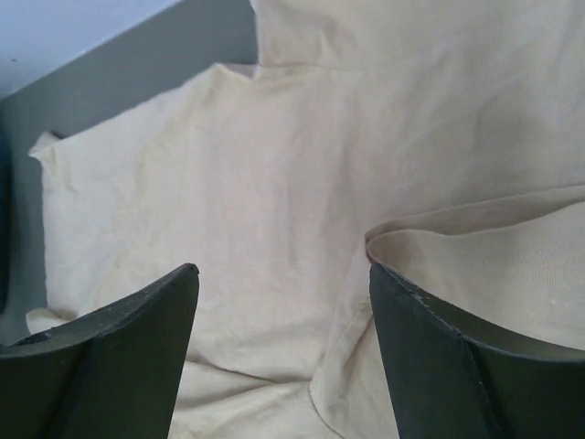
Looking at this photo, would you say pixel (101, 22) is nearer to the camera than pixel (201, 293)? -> Nope.
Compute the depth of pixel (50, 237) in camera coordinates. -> 45 cm.
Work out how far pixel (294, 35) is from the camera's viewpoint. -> 22 cm.
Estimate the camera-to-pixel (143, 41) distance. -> 33 cm.
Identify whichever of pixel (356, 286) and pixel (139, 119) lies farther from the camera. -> Pixel (139, 119).
